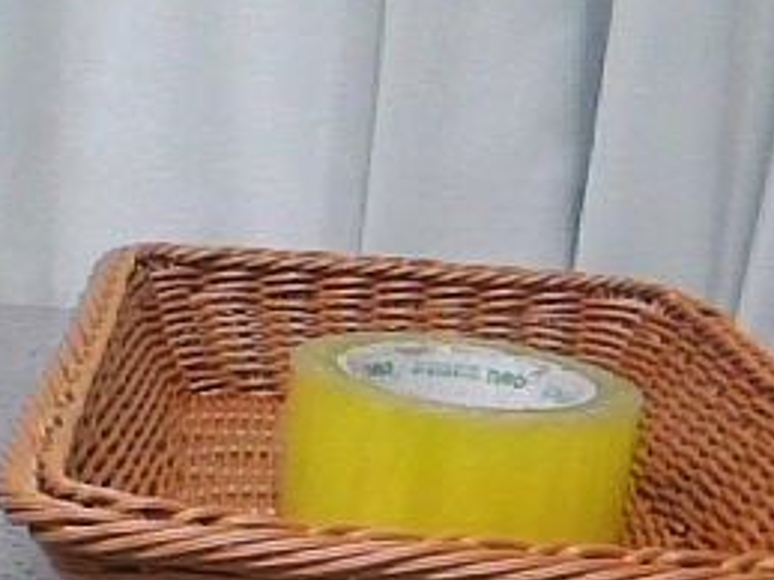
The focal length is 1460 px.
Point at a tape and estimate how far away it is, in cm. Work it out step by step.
Pixel: (410, 432)
Opposite edges: (281, 418), (632, 453)
Size in pixels = √((632 - 281)² + (453 - 418)²) = 353 px
Actual size ≈ 10.6 cm
Depth = focal length · actual size / size in pixels = 1460 · 10.6 / 353 = 43.8 cm
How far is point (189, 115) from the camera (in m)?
0.742
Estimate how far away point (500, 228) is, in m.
0.774
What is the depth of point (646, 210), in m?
0.775
